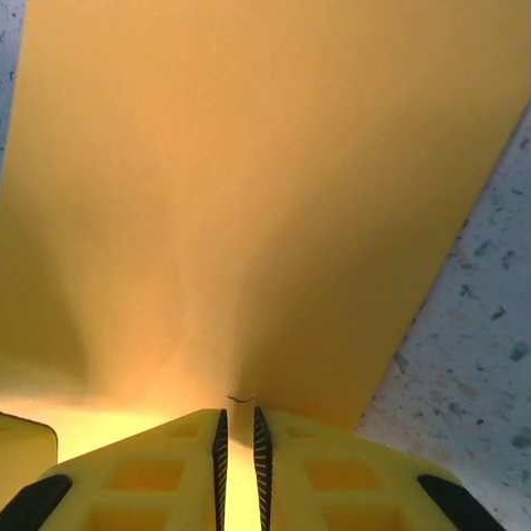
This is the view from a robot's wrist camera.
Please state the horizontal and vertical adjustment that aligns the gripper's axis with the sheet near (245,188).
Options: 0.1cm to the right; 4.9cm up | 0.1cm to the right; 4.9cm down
0.1cm to the right; 4.9cm up
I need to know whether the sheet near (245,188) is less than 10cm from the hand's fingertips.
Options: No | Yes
Yes
